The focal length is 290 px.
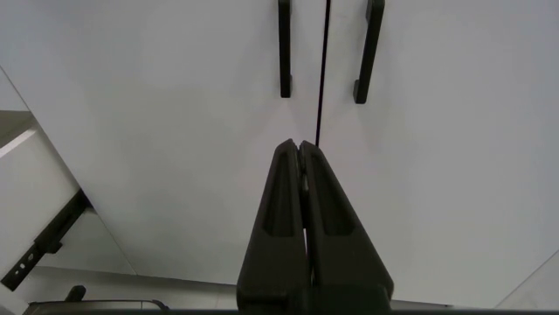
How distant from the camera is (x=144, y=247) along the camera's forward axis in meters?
0.581

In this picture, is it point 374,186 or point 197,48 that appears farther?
point 374,186

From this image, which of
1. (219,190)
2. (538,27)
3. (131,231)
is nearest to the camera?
(538,27)

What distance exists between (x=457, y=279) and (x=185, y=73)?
0.620 metres

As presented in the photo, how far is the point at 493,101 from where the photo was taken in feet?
1.047

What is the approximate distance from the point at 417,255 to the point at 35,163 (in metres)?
0.646

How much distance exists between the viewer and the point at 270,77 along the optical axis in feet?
1.056

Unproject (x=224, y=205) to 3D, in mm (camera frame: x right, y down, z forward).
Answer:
(-87, 79, 471)

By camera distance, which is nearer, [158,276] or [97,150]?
[97,150]

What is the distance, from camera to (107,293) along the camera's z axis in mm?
672

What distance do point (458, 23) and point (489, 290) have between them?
0.568 meters

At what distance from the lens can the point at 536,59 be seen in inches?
11.32

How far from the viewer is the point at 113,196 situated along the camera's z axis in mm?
485

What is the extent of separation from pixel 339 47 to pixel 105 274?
2.432ft

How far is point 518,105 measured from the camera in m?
0.321

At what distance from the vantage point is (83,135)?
40.3 cm

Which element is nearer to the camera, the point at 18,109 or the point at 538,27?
the point at 538,27

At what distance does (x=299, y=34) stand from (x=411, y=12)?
0.356ft

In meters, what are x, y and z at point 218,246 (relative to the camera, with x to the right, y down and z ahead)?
(-0.114, 0.173, 0.551)

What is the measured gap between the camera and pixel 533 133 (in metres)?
0.342

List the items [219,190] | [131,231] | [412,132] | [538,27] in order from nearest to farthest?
1. [538,27]
2. [412,132]
3. [219,190]
4. [131,231]

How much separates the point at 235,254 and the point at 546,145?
1.681 ft

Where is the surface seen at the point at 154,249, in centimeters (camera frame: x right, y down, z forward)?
(-25.5, 19.1, 58.4)
